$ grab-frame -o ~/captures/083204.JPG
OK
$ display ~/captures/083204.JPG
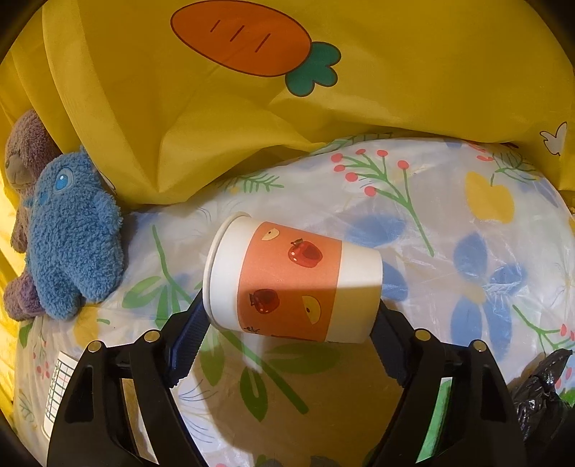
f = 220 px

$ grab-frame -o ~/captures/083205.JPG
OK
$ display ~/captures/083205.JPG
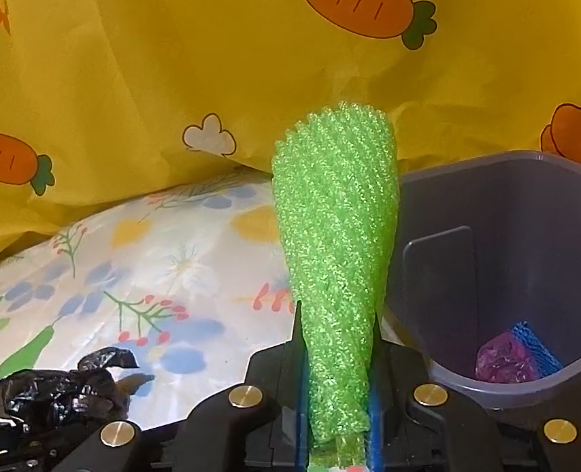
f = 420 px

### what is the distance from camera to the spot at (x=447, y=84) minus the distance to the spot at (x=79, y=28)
~132 mm

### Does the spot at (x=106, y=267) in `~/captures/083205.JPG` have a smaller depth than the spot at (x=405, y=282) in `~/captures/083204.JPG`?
no

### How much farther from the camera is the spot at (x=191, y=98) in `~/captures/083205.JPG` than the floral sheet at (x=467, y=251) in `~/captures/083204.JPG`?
324 mm

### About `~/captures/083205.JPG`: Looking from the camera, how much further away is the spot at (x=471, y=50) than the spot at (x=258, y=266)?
~93 mm

